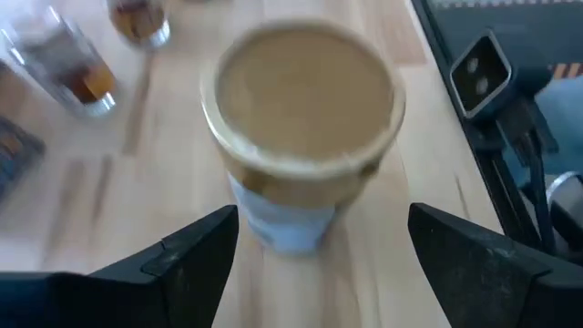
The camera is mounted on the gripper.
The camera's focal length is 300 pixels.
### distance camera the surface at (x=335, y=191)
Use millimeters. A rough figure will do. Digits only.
90

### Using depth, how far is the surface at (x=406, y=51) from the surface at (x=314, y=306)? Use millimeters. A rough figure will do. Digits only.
215

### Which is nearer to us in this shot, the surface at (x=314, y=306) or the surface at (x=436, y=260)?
surface at (x=436, y=260)

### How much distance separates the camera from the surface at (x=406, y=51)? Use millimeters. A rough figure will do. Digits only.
251

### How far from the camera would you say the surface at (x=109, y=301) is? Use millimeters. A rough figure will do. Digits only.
44

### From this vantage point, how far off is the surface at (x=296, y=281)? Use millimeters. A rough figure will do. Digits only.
165

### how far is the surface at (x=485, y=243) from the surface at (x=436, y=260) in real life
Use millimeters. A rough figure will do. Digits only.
19

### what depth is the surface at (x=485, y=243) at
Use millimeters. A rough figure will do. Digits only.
71

